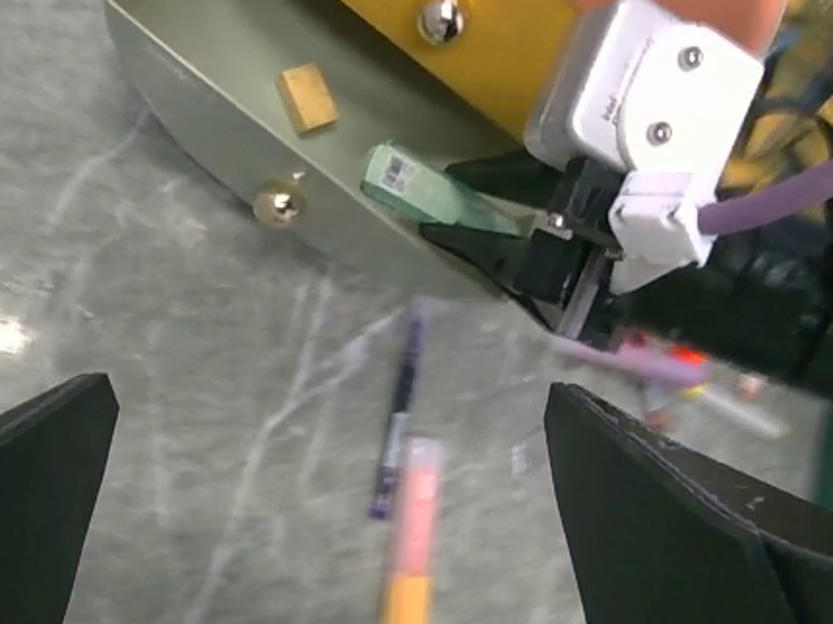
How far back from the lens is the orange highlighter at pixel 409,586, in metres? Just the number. 0.40
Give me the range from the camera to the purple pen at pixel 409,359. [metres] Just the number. 0.43
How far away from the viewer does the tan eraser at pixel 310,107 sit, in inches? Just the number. 16
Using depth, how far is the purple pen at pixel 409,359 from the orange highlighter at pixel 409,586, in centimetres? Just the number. 12
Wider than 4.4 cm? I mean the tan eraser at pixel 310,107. nope
